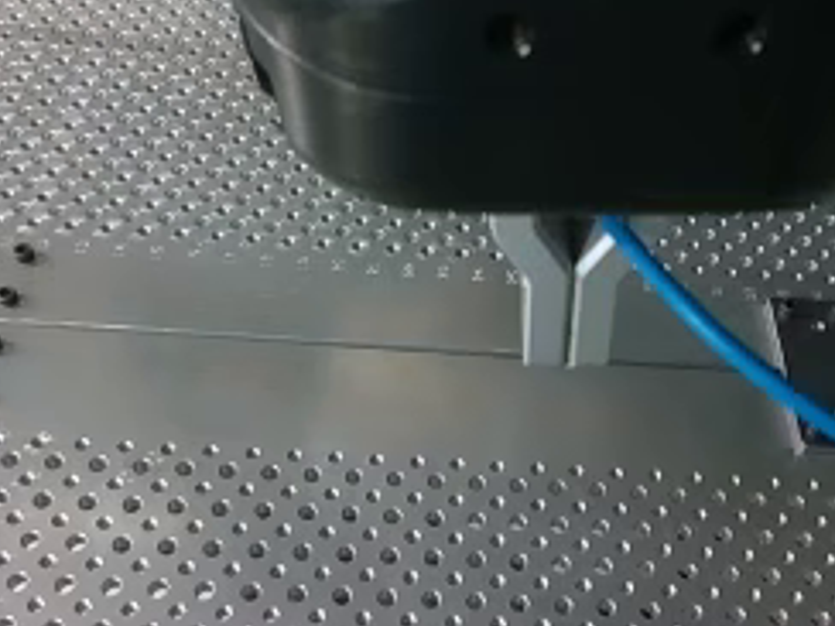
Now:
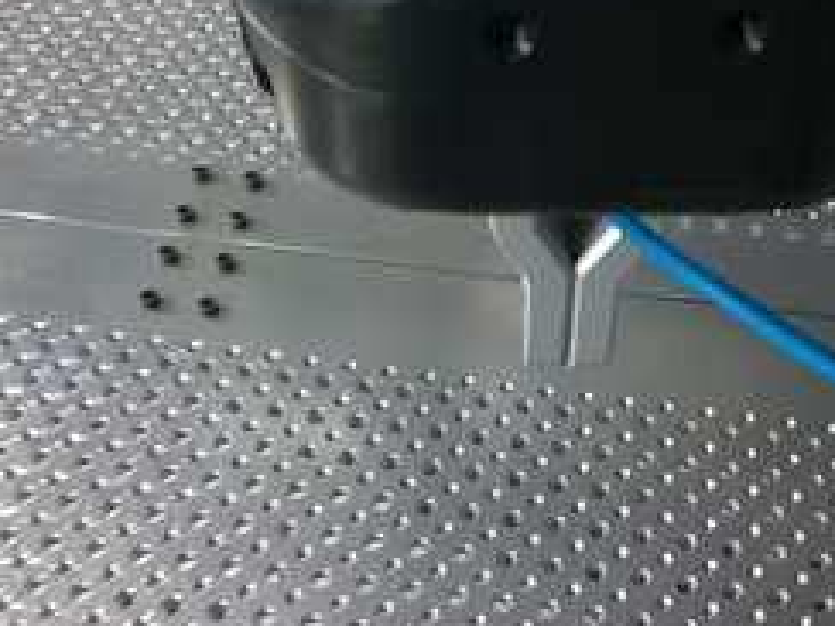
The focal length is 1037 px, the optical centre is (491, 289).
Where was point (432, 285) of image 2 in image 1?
[217, 354]
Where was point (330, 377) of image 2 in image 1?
[104, 460]
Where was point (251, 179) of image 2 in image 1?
[23, 252]
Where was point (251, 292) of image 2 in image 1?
[23, 373]
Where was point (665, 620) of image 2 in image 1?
out of view
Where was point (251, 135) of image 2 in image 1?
[25, 204]
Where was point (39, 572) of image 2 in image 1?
out of view
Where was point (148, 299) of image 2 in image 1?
out of view
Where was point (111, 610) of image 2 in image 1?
out of view
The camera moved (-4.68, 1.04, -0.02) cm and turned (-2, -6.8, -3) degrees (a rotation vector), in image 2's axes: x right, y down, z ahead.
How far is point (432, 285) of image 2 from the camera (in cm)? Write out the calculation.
In image 1: (217, 354)
Lens distortion: small
Without the rotation = (217, 354) rotated by (2, 6.8, 3) degrees = (343, 306)
Shift in x = 343 - 432 = -89 px
Pixels from centre = 343 - 491 = -148 px
Depth = (focal length · move right - pixels from centre · move ahead) / shift = (1037 · (-4.68) - (-148) · (-0.02)) / (-89) = (-4853.16 - 2.96) / (-89) = -4856.12 / (-89) = 54.6 cm
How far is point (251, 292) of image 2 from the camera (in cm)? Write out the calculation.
In image 1: (23, 373)
Lens distortion: small
Without the rotation = (23, 373) rotated by (2, 6.8, 3) degrees = (162, 313)
Shift in x = 162 - 251 = -89 px
Pixels from centre = 162 - 491 = -329 px
Depth = (focal length · move right - pixels from centre · move ahead) / shift = (1037 · (-4.68) - (-329) · (-0.02)) / (-89) = (-4853.16 - 6.58) / (-89) = -4859.74 / (-89) = 54.6 cm
